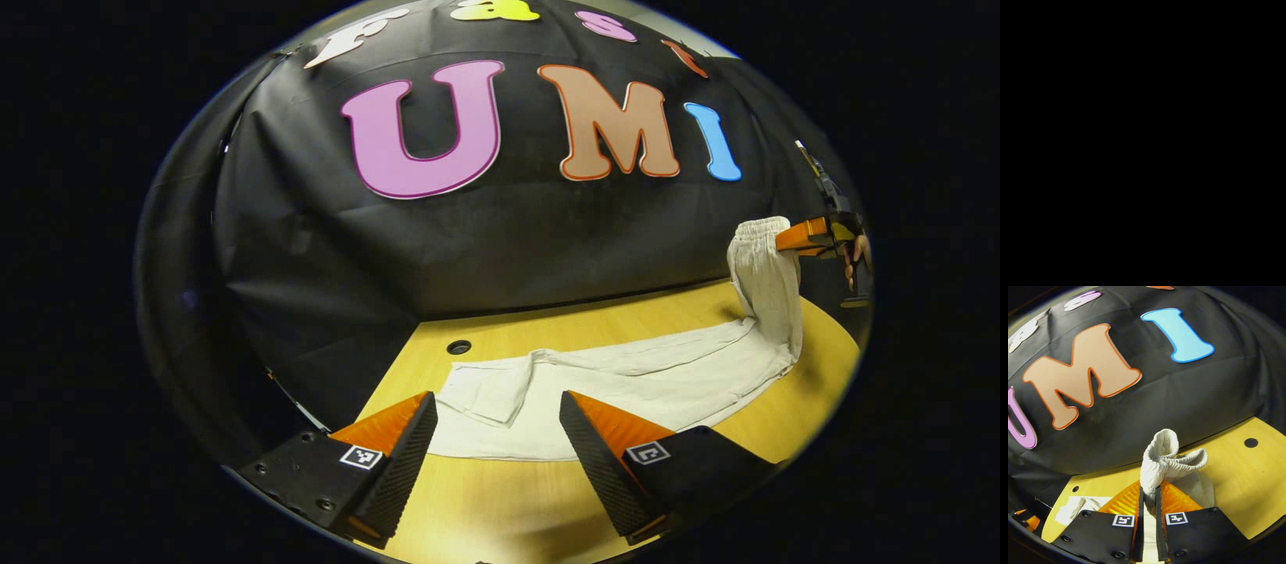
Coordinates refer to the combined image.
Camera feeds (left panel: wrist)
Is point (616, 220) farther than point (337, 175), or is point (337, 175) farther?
point (616, 220)

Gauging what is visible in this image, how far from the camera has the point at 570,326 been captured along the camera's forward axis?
511mm

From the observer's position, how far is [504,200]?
420 millimetres

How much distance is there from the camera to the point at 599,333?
466mm

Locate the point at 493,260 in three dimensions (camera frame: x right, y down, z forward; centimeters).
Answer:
(-1.1, -5.8, 47.9)

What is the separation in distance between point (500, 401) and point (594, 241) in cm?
38.4

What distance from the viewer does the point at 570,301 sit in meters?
0.577

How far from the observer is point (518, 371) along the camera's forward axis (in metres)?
0.380

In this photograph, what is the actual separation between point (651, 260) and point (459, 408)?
1.756 feet

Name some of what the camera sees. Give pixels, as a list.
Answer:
- yellow wooden table (500,517)

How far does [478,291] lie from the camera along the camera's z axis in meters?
0.522

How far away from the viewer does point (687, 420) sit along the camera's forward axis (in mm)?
204

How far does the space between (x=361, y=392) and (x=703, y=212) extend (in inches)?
41.36

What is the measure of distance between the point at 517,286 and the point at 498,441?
0.346m

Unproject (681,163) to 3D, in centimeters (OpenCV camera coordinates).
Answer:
(42.4, -31.9, 39.5)

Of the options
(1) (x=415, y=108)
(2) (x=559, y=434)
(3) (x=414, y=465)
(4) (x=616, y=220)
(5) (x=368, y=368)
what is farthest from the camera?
(5) (x=368, y=368)

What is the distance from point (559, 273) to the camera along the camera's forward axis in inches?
20.19

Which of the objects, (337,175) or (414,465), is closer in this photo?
(414,465)
